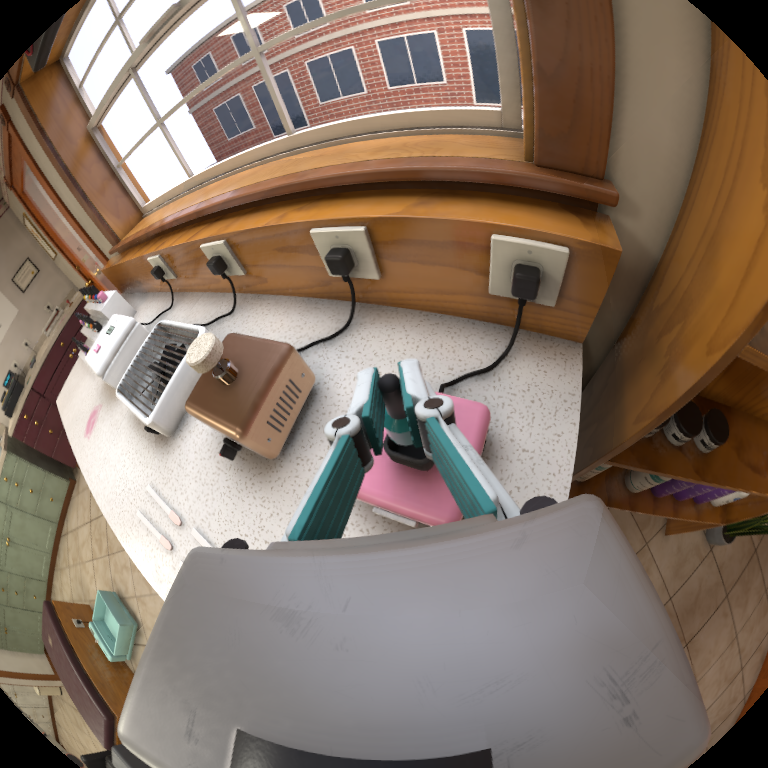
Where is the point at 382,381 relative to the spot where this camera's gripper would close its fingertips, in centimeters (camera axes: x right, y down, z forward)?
(-0.6, -0.7, -0.7)

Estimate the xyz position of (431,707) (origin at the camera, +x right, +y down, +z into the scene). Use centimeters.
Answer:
(0.6, 4.1, 2.1)

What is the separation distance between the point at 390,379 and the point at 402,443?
0.224 ft

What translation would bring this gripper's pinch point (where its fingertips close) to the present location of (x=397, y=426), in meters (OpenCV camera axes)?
(0.004, 0.023, 0.022)

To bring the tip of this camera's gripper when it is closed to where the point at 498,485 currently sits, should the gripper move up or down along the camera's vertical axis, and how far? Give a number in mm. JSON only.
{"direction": "down", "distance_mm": 26}

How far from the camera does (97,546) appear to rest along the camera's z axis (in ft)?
4.16

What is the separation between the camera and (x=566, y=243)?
0.23 meters

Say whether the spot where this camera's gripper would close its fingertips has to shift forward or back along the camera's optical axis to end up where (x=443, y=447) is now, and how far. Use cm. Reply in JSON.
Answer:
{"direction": "back", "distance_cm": 7.3}

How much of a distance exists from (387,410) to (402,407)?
1.3 cm

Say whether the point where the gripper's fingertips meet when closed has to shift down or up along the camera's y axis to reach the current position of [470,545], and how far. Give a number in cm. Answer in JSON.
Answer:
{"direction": "down", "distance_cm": 2.3}

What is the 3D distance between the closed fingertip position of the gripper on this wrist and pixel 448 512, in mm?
132

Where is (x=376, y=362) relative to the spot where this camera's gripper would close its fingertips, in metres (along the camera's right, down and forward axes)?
(-0.015, -0.034, 0.224)

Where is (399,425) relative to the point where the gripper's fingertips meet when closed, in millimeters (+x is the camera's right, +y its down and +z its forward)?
(5, 22, 21)

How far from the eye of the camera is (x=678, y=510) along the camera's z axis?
0.52 m

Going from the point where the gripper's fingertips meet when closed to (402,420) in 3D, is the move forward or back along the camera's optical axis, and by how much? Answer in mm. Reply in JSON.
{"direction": "forward", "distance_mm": 20}

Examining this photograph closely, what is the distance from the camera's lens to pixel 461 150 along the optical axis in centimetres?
28.9

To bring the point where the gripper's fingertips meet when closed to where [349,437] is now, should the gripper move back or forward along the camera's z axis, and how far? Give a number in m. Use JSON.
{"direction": "back", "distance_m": 0.052}

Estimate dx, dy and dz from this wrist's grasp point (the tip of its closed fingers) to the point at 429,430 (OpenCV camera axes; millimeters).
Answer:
(13, 13, -59)

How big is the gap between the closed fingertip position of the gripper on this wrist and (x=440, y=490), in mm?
123
